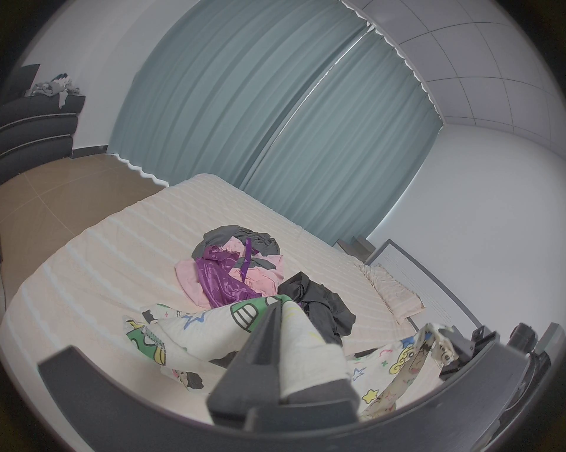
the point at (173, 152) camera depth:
1174 mm.
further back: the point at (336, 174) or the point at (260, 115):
The point at (336, 174).
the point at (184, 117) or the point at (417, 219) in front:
The point at (184, 117).
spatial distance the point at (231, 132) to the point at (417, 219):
2155 mm.
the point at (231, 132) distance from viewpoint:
1180 mm.
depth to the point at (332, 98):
1126 mm.
